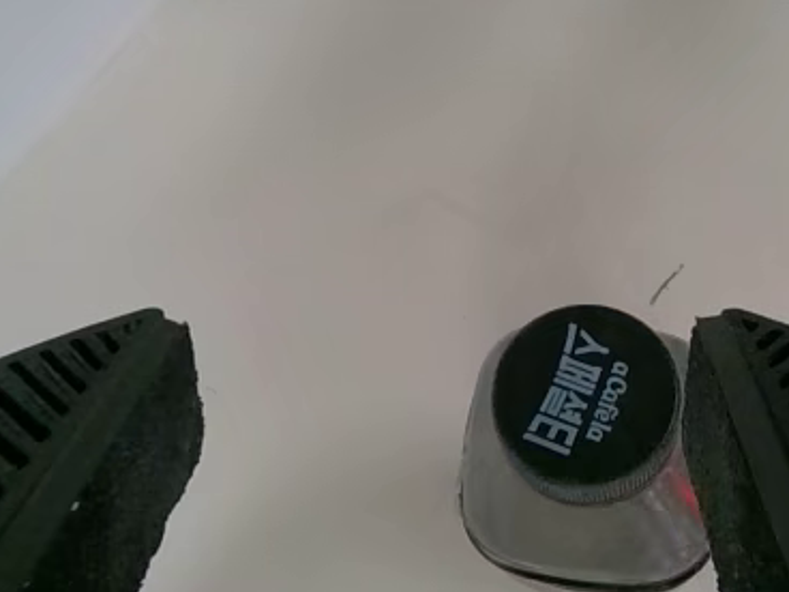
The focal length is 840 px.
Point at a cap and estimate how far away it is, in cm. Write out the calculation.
Pixel: (586, 382)
Endpoints: (586, 305), (586, 502)
Size in the image = 502 - 305 = 197 px
True size ≈ 4.1 cm
Distance = focal length * true size / size in the image = 840 * 4.1 / 197 = 17.5 cm
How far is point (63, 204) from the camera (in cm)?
41.5
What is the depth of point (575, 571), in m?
0.20
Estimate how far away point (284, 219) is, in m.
0.40
